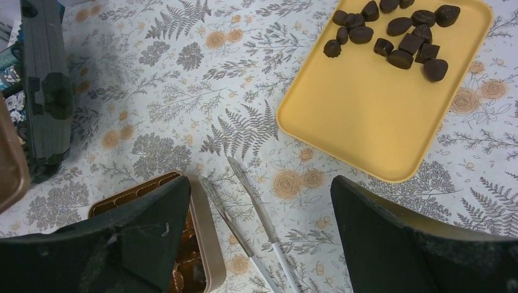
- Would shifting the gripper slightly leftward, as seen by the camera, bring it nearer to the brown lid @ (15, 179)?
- yes
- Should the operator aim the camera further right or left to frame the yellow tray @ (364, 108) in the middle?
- right
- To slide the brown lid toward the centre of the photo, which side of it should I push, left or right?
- left
